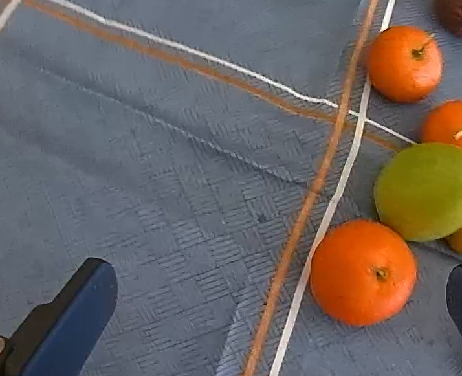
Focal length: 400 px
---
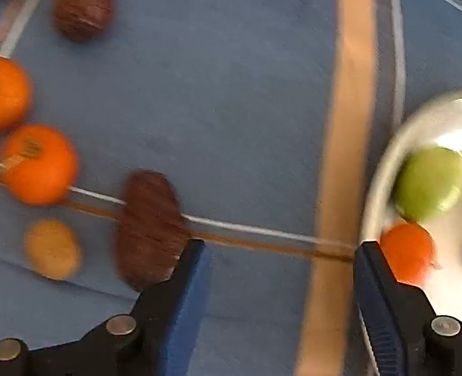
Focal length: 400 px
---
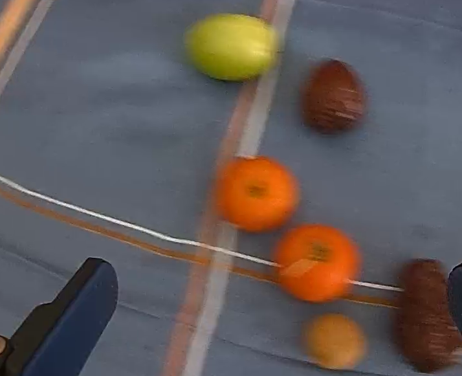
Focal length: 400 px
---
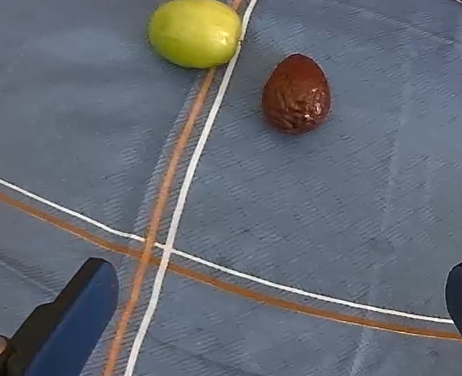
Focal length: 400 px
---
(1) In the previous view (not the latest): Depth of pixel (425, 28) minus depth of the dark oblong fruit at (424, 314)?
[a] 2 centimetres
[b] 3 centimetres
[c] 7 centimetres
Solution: [c]
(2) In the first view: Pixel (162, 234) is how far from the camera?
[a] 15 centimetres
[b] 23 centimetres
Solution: [a]
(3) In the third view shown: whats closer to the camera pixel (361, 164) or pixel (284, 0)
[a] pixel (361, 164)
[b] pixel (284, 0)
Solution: [a]
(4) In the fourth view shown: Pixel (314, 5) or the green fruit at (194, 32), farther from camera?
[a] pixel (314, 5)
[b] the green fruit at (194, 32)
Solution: [a]
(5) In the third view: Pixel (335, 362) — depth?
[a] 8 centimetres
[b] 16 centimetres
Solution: [b]
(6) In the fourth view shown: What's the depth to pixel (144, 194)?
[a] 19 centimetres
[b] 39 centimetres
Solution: [a]
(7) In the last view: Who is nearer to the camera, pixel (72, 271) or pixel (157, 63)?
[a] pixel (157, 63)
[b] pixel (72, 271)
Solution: [b]
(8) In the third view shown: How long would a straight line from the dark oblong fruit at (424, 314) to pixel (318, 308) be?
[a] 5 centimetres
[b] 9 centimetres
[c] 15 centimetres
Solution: [a]
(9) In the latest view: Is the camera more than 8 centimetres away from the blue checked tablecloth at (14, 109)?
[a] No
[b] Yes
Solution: [b]
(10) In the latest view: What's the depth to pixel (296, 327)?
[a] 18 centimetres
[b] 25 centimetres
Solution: [a]
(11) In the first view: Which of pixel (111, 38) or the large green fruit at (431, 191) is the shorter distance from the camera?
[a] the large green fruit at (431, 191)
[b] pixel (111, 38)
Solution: [a]
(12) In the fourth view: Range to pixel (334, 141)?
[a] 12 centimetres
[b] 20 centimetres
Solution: [b]
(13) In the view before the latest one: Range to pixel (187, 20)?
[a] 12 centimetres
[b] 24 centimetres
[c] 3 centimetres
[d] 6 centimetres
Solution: [b]
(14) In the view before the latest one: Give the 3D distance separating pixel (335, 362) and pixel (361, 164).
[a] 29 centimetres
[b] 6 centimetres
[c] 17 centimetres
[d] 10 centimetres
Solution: [d]
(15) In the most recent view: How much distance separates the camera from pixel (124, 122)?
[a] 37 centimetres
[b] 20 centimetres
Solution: [b]
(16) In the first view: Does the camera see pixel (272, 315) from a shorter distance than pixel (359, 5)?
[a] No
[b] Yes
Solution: [b]
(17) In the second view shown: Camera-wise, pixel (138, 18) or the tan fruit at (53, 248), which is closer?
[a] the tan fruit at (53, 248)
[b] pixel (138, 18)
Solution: [a]
